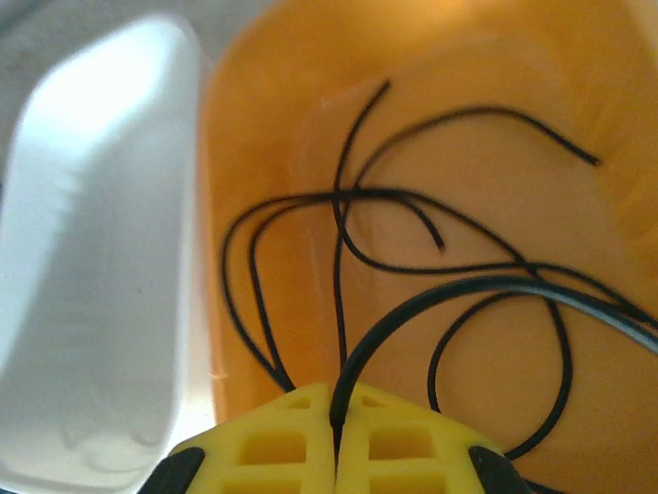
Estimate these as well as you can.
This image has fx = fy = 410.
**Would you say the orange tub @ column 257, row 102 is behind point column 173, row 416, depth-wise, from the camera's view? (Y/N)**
Y

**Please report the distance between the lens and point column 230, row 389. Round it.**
roughly 15 centimetres

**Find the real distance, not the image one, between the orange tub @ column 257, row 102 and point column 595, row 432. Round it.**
roughly 20 centimetres

